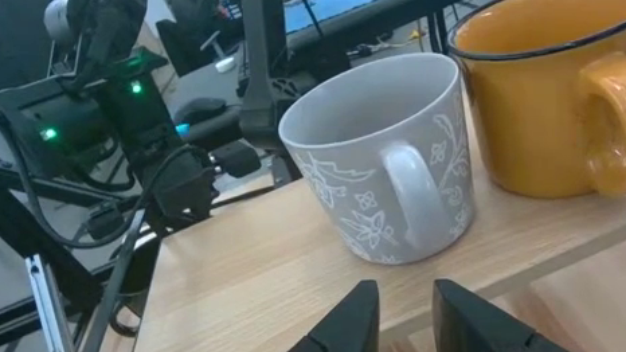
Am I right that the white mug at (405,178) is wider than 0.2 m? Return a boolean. False
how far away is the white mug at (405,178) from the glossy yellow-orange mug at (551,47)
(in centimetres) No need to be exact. I get 9 cm.
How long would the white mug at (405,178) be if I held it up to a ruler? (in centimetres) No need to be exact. close to 12 cm
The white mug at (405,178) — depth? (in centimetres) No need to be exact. About 18 cm.
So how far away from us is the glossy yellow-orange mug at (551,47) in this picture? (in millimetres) Estimated at 195 mm.
